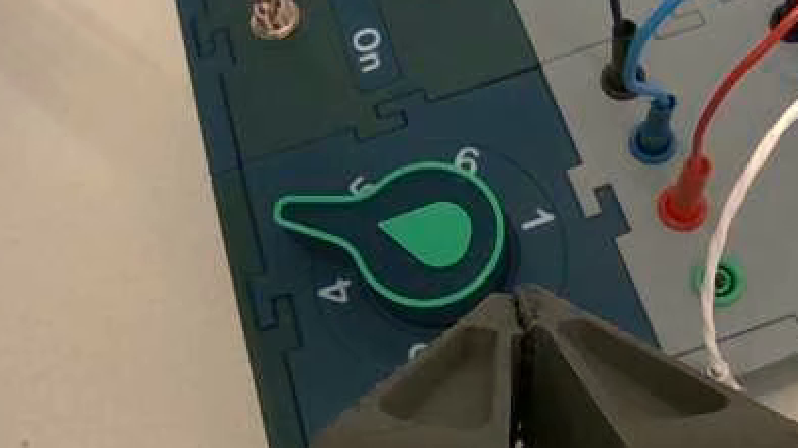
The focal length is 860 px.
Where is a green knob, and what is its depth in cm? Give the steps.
Location: (425, 235)
Endpoints: (361, 277), (446, 164)
Size in the image = √((446 − 361)² + (277 − 164)²) = 141 px
True size ≈ 3.8 cm
Distance from the camera = focal length × true size ÷ size in the image = 860 × 3.8 ÷ 141 = 23.2 cm
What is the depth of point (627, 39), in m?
0.23
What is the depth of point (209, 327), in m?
0.34
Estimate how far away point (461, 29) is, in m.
0.28
